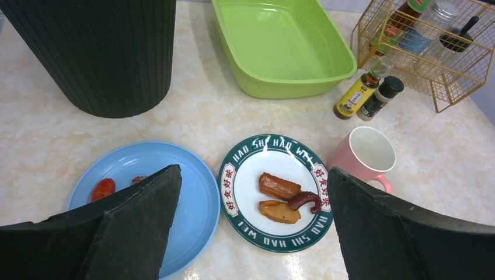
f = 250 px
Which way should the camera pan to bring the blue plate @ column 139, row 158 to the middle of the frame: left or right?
Left.
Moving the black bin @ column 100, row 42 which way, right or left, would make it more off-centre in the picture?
Left.
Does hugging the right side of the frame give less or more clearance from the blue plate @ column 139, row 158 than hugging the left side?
More.
